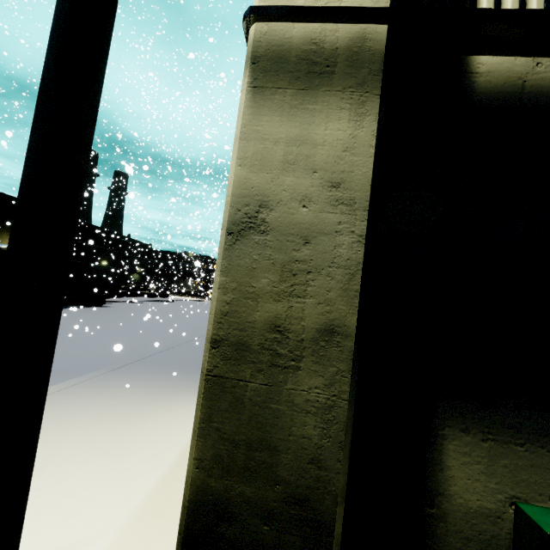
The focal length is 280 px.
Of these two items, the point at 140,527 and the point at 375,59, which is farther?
the point at 140,527

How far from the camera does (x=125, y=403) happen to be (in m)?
6.47

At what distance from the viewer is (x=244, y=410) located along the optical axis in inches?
67.6

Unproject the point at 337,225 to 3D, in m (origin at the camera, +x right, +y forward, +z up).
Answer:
(0.40, 1.76, 0.32)

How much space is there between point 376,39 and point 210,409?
2.66 meters

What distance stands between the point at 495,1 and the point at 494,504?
3442 millimetres

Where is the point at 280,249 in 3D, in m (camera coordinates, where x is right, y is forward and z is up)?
(0.04, 1.78, 0.16)

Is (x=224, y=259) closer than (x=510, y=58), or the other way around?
(x=224, y=259)

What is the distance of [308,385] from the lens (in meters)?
1.69

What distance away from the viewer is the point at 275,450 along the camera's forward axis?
5.50 feet

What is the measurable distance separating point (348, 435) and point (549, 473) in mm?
1289

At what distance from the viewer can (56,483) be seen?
3.79 m

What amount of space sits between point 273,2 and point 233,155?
1125 millimetres

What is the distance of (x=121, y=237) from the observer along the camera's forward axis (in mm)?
52125

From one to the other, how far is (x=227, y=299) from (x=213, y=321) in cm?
17

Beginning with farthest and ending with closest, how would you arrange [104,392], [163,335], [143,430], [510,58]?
[163,335] → [104,392] → [143,430] → [510,58]

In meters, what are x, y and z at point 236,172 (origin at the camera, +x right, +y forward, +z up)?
(-0.26, 1.85, 0.69)

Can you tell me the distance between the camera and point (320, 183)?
5.88 feet

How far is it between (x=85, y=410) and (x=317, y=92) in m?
7.25

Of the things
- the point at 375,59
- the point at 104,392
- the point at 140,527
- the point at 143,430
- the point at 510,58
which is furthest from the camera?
the point at 104,392

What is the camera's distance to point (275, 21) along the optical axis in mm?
1916

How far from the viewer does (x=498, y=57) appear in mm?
1960

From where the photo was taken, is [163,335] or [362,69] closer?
[362,69]
